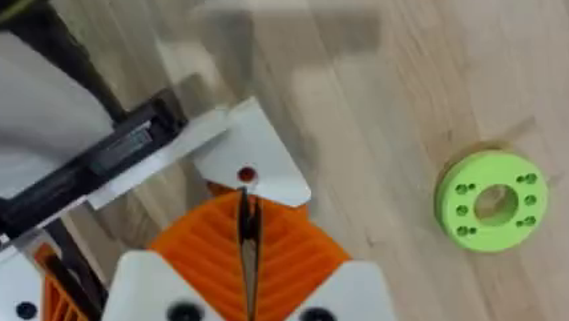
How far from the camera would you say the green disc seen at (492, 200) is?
Roughly 44.6 cm.
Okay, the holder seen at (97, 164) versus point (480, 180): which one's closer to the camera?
The holder seen at (97, 164).
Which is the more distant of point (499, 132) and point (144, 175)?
Point (499, 132).
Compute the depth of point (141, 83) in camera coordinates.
Roughly 39.1 cm.
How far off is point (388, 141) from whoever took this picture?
Roughly 42.5 cm.
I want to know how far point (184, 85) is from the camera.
Roughly 39.6 cm.
